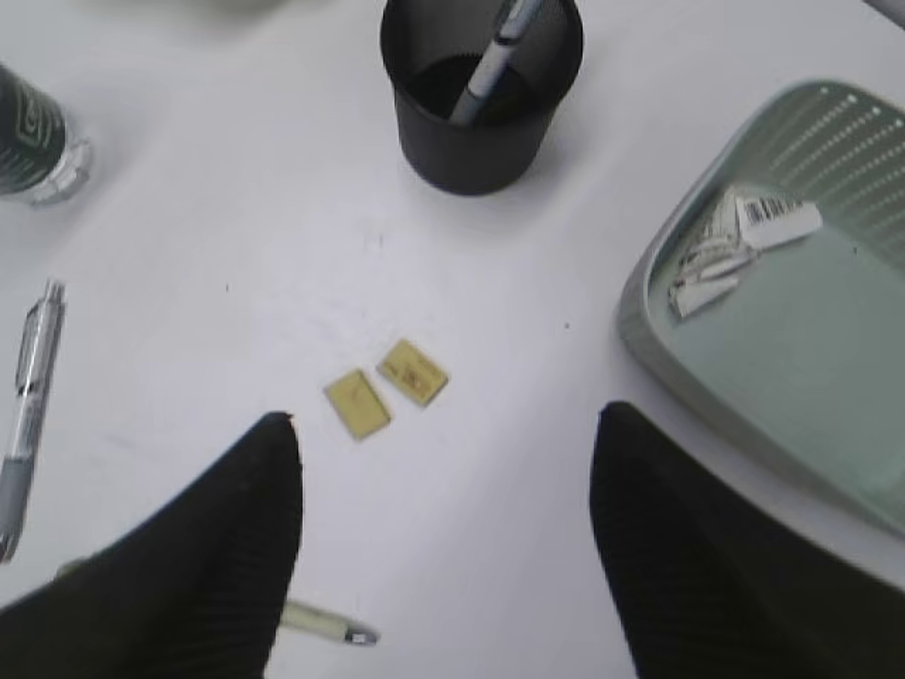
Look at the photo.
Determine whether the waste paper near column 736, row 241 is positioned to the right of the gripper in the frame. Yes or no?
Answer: yes
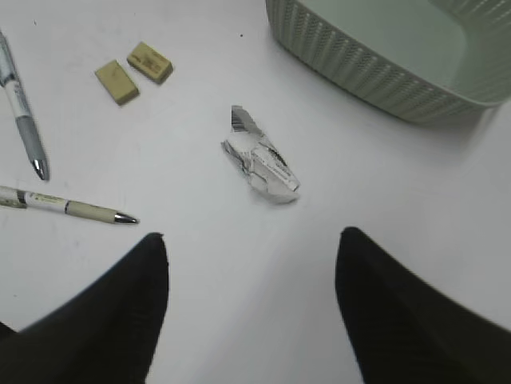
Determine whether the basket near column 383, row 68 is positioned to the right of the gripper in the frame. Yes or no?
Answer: yes
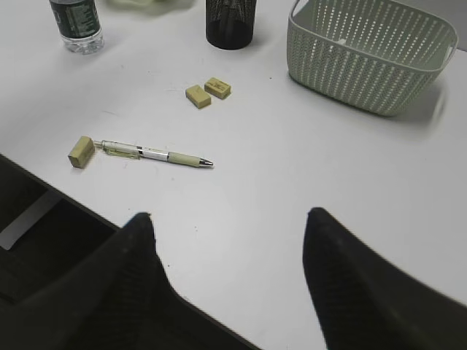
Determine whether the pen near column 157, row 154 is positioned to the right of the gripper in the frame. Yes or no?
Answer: no
